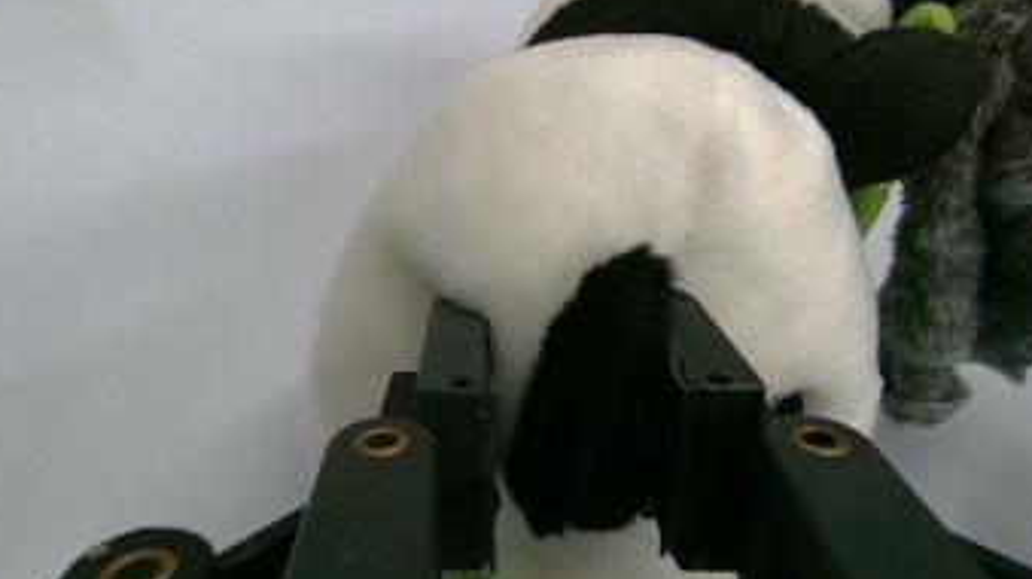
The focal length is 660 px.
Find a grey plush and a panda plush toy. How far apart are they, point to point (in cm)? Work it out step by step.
Grey plush: at (1015, 291), depth ~ 20.0 cm
Panda plush toy: at (634, 166), depth ~ 9.1 cm
Difference in the image plane ~ 13.9 cm
Depth difference = 20.0 - 9.1 = 10.9 cm
Total distance = sqrt(difference in the image plane**2 + depth difference**2) = sqrt(13.9**2 + 10.9**2) = 17.7 cm
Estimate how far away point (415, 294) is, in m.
0.107
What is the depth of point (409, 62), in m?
0.286
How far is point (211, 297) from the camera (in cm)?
18.5
